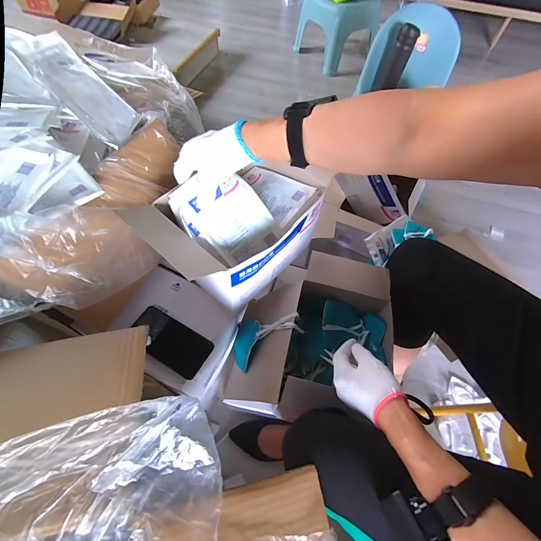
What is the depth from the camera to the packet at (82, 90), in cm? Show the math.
Edges: (32, 41), (129, 137)
Physical size parallel to the image plane ≈ 24.7 cm
Apparent size = √((129 − 32)² + (137 − 41)²) = 136 px
Focal length ≈ 290 px
Distance = focal length × physical size ÷ apparent size = 290 × 24.7 ÷ 136 = 52.7 cm
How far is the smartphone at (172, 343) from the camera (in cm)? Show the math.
Edges: (135, 320), (203, 364)
Physical size parallel to the image plane ≈ 15.3 cm
Apparent size = √((203 − 135)² + (364 − 320)²) = 81 px
Distance = focal length × physical size ÷ apparent size = 290 × 15.3 ÷ 81 = 54.8 cm
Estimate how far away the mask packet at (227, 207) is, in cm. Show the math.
Edges: (189, 178), (240, 246)
Physical size parallel to the image plane ≈ 14.3 cm
Apparent size = √((240 − 189)² + (246 − 178)²) = 85 px
Distance = focal length × physical size ÷ apparent size = 290 × 14.3 ÷ 85 = 48.8 cm
